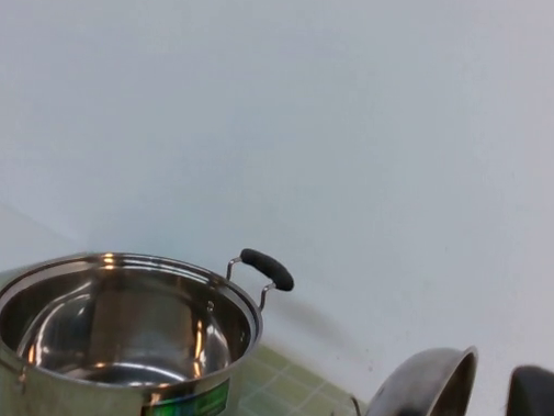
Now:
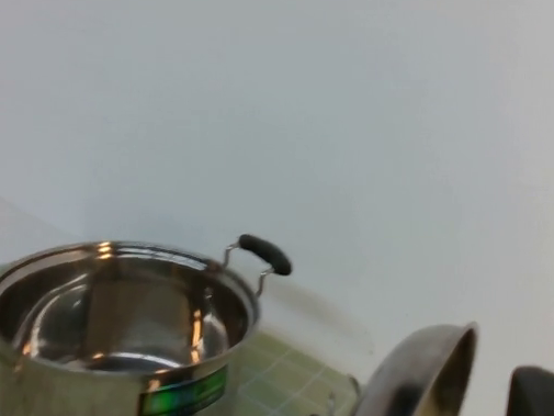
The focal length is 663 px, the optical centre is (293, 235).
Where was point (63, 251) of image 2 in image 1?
[67, 262]
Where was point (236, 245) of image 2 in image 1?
[238, 259]
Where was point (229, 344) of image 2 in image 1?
[231, 357]
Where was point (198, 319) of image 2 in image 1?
[200, 331]
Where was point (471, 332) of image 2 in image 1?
[470, 356]
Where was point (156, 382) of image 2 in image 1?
[158, 395]
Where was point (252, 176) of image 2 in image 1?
[258, 190]
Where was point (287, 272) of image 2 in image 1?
[289, 288]
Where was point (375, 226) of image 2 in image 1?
[378, 244]
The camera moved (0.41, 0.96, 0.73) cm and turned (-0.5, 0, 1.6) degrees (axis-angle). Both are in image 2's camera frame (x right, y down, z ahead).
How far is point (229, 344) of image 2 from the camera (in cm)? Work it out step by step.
Match in image 1: (231, 357)
Lens distortion: small
Corrected for the turn = (231, 357) rotated by (0.5, 0, -1.6) degrees = (234, 353)
Parallax in y = 353 - 344 = 9 px, too small to triangulate
Estimated depth: about 63.0 cm
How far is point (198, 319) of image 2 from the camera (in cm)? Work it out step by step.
Match in image 1: (200, 331)
Lens distortion: small
Corrected for the turn = (200, 331) rotated by (0.5, 0, -1.6) degrees = (203, 328)
Parallax in y = 328 - 319 = 9 px, too small to triangulate
Estimated depth: about 67.0 cm
